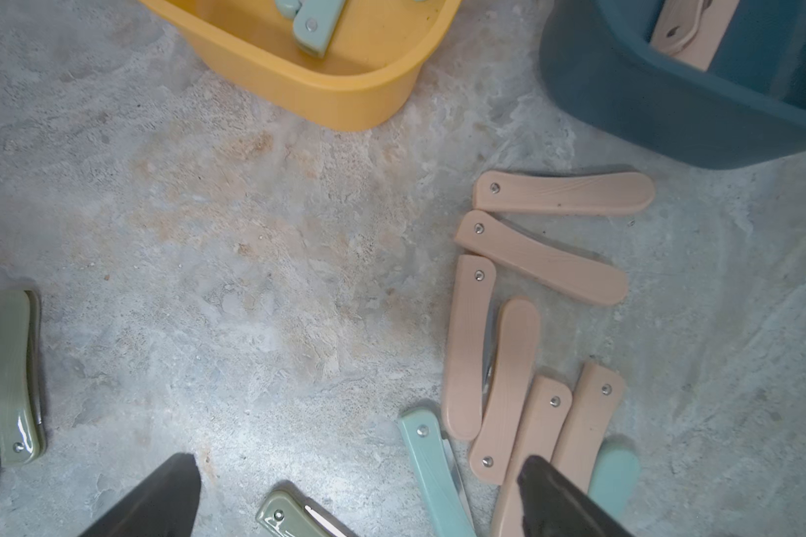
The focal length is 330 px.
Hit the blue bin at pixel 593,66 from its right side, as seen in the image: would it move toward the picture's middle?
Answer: yes
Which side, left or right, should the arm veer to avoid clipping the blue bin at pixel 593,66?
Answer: left
